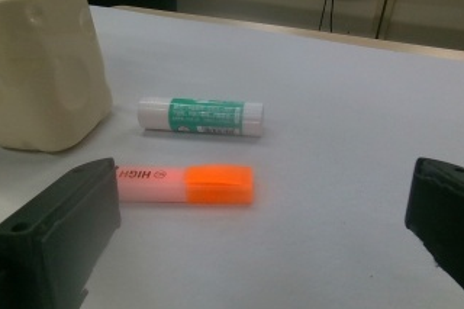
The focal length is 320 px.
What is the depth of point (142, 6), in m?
1.268
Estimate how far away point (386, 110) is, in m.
0.269
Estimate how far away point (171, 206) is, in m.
0.189
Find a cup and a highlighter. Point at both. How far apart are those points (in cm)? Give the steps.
Cup: at (21, 63), depth ~ 18.4 cm
Highlighter: at (184, 184), depth ~ 18.4 cm
Gap in the image plane ~ 12.0 cm
Depth gap = 18.4 - 18.4 = 0.0 cm
Distance = sqrt(gap in the image plane**2 + depth gap**2) = sqrt(12.0**2 + 0.0**2) = 12.0 cm
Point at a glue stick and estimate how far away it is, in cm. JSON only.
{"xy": [202, 115], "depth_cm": 23.5}
